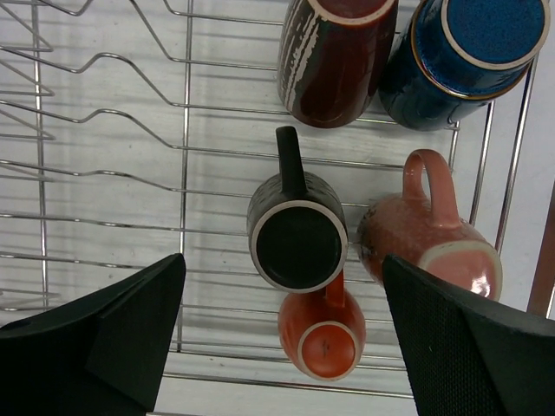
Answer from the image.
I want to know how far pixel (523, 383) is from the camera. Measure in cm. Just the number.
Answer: 6.1
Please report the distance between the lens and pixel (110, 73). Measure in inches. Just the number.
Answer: 10.3
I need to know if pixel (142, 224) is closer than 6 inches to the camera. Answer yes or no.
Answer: No.
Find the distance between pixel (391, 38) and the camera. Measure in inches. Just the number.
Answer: 6.7
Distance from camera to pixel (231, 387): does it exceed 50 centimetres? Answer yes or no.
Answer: No.
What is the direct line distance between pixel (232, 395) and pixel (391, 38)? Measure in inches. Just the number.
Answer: 11.9
